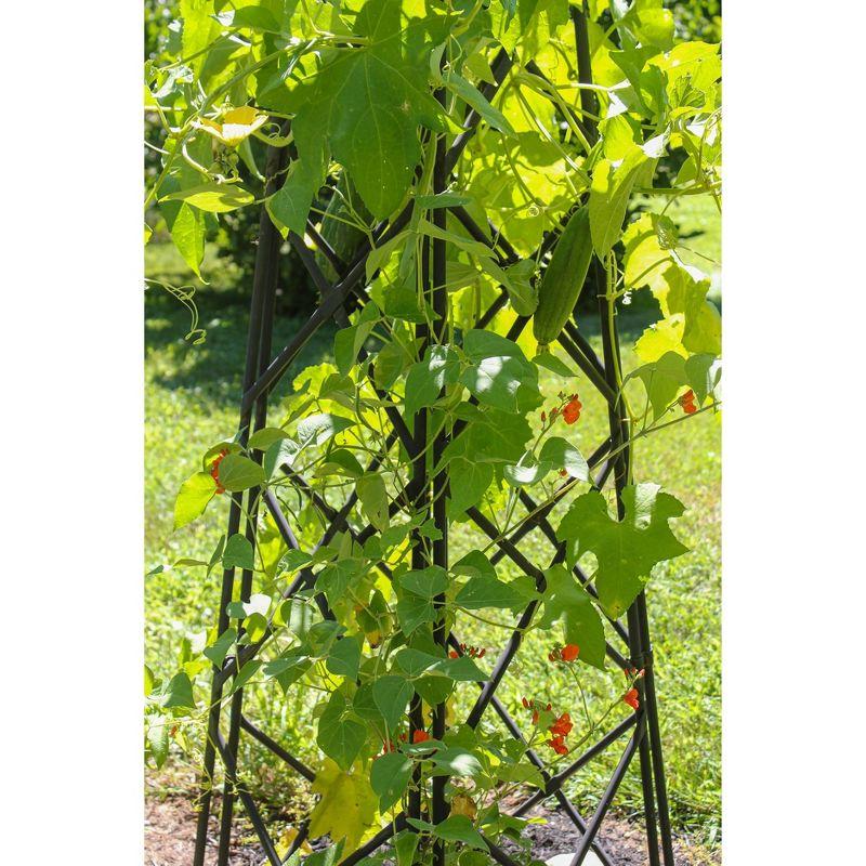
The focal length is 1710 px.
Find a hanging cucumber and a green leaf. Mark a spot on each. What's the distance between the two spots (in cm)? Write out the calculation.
Hanging cucumber: pixel (563, 279), depth ≈ 196.9 cm
Green leaf: pixel (622, 539), depth ≈ 193.7 cm
Offset across the image ≈ 30.4 cm
Depth offset = 196.9 - 193.7 = 3.2 cm
Straight-line distance = √(offset across the image² + depth offset²) = √(30.4² + 3.2²) = 30.6 cm
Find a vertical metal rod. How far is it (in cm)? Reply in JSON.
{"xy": [424, 507], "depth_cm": 193.6}
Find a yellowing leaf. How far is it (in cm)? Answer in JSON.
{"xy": [342, 805], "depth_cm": 221.1}
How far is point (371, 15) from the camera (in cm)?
172.4
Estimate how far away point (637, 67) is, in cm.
187.2
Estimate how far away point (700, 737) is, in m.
3.232
